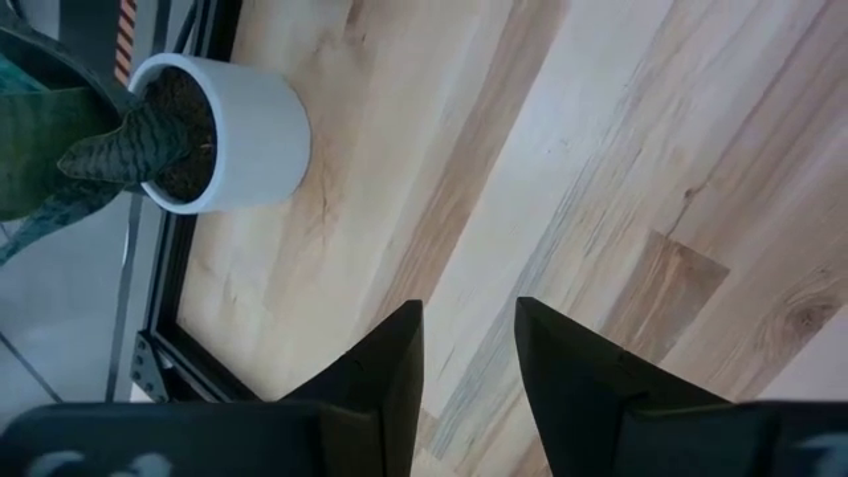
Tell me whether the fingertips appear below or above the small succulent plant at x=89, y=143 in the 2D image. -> The fingertips appear below the small succulent plant at x=89, y=143 in the 2D image.
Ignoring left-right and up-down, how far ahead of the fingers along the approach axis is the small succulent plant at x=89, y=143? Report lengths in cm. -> About 9.5 centimetres.
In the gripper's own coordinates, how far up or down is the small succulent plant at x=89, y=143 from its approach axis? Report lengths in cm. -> Move the gripper 3.3 centimetres up.
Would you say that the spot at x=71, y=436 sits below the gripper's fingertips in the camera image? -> Yes.
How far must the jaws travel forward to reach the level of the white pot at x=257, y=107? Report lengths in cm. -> 18.5 centimetres forward.
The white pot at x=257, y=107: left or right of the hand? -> The white pot at x=257, y=107? left.
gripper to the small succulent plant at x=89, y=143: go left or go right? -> Confirmed: left.
